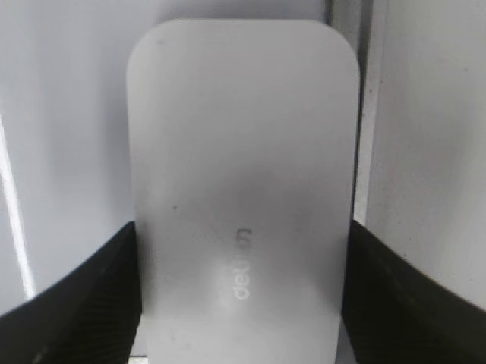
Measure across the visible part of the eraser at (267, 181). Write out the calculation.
Physical size ≈ 6.0 cm
Opposite edges: (132, 181), (352, 181)
Apparent size = 352 - 132 = 220 px
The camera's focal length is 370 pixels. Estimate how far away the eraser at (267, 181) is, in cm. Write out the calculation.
Distance = focal length * physical size / apparent size = 370 * 6.0 / 220 = 10.1 cm
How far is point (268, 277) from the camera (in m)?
0.105
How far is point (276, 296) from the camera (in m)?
0.107
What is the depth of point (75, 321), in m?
0.068
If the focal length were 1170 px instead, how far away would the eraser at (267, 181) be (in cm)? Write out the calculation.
Distance = focal length * physical size / apparent size = 1170 * 6.0 / 220 = 31.9 cm
